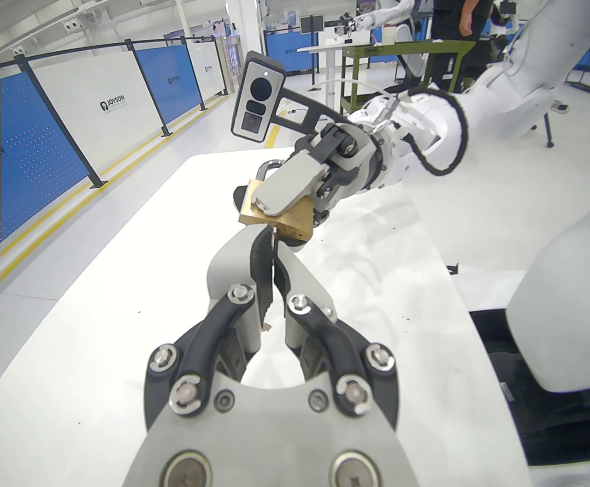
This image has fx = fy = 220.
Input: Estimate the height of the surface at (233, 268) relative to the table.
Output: 183 mm
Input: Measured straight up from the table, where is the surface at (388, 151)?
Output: 163 mm
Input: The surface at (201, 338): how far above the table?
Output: 186 mm
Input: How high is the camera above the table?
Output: 256 mm
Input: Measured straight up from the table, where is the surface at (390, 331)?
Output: 0 mm
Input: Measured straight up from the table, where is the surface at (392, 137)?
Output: 171 mm
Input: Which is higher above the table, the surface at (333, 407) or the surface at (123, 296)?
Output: the surface at (333, 407)
